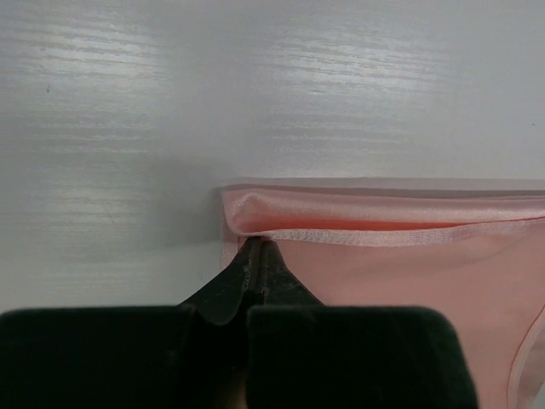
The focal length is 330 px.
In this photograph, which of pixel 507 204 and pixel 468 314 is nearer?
pixel 507 204

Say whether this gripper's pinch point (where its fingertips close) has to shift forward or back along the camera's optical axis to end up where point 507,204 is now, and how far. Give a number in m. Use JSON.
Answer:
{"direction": "forward", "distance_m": 0.029}

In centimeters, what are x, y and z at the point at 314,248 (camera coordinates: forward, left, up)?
(16.7, -2.0, -2.0)

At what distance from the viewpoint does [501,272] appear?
0.664 ft

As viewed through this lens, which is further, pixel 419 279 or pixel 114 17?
pixel 419 279

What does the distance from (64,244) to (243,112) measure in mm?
96

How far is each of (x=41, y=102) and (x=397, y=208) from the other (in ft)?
0.515

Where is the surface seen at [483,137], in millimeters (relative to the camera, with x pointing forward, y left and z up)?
(164, -104, 36)

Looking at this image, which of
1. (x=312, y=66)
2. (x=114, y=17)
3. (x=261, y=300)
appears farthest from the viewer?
(x=312, y=66)

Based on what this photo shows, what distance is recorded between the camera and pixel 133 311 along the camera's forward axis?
3.4 cm

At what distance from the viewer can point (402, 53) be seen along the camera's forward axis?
139 mm

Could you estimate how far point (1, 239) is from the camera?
0.136 metres

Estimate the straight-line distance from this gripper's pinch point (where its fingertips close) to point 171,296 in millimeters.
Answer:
55

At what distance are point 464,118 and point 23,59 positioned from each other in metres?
0.183

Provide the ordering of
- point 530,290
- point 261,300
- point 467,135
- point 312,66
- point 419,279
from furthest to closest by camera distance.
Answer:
point 530,290
point 419,279
point 467,135
point 312,66
point 261,300

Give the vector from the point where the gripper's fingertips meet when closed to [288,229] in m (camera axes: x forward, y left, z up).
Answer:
(0.009, -0.012, 0.007)

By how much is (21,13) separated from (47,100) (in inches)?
1.06

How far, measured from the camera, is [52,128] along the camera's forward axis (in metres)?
0.124

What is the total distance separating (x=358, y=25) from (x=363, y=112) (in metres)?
0.034

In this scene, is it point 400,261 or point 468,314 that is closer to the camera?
point 400,261

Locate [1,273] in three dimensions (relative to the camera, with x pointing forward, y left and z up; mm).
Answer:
(142, 118, -27)

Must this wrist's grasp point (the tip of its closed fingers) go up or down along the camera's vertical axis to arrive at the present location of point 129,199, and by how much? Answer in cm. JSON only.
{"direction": "up", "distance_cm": 2.0}

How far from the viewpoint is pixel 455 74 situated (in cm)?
14.8

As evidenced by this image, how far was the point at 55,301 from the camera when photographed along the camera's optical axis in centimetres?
15.3

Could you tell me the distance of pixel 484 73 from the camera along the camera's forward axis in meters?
0.151

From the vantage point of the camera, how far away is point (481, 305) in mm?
214

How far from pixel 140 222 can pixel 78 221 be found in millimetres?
25
